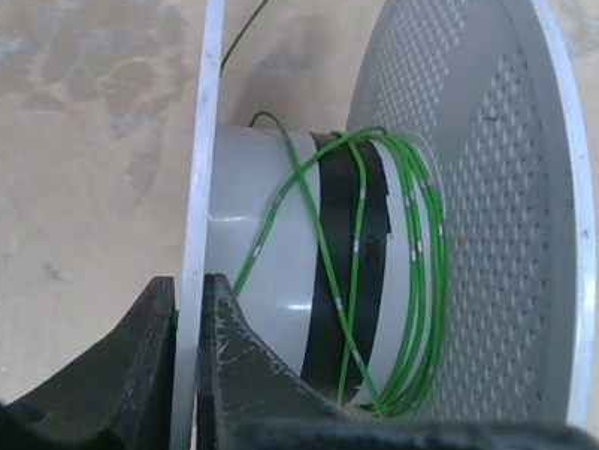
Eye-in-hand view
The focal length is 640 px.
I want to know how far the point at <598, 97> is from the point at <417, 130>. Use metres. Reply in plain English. Best guess: 0.213 metres.
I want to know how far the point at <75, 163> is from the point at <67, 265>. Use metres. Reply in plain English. Best guess: 0.047 metres.
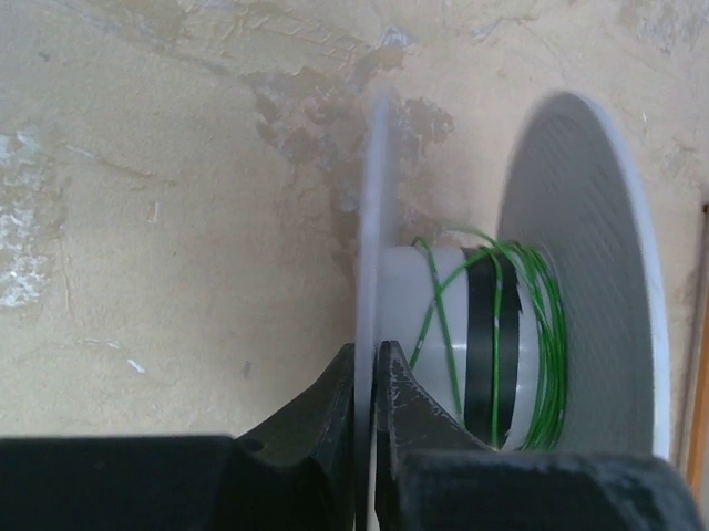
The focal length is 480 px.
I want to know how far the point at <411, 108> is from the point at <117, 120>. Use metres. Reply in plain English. Best guess: 0.158 metres.
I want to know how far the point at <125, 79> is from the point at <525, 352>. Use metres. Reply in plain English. Best guess: 0.204 metres.
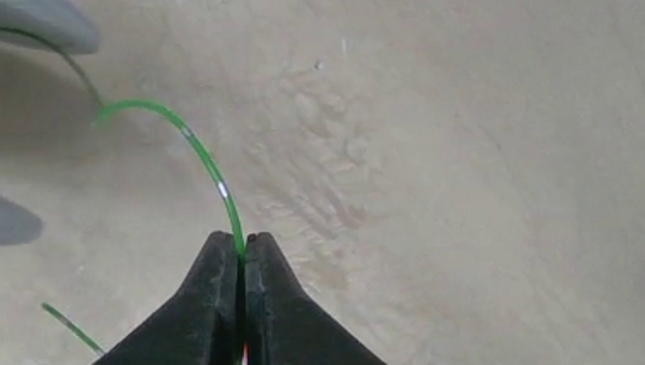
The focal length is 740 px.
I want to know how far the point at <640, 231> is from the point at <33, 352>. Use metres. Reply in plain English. Best guess: 0.263 metres.
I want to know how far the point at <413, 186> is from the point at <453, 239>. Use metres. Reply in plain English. Best guess: 0.027 metres.
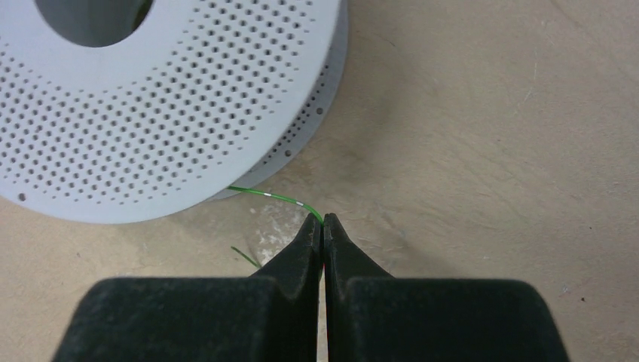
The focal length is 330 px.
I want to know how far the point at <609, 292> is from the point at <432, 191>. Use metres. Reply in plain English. Best guess: 0.099 metres.
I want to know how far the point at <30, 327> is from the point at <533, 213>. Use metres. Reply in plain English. Best guess: 0.333 metres.
